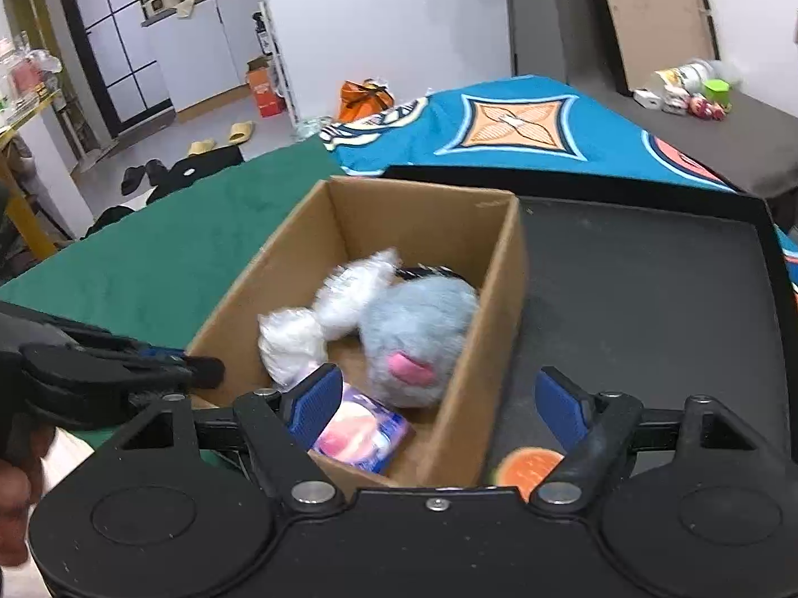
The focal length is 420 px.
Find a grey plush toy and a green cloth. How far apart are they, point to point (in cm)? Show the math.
Grey plush toy: at (414, 327), depth ≈ 20.4 cm
Green cloth: at (149, 279), depth ≈ 41.7 cm
Gap in the image plane ≈ 33.7 cm
Depth gap = 41.7 - 20.4 = 21.3 cm
Straight-line distance = √(gap in the image plane² + depth gap²) = √(33.7² + 21.3²) = 39.9 cm
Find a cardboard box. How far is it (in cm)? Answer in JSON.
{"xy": [470, 231], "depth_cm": 28.9}
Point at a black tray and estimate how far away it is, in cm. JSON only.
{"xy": [661, 294], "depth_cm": 29.9}
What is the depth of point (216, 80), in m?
2.10
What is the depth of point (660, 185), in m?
0.35
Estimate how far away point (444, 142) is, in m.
0.53
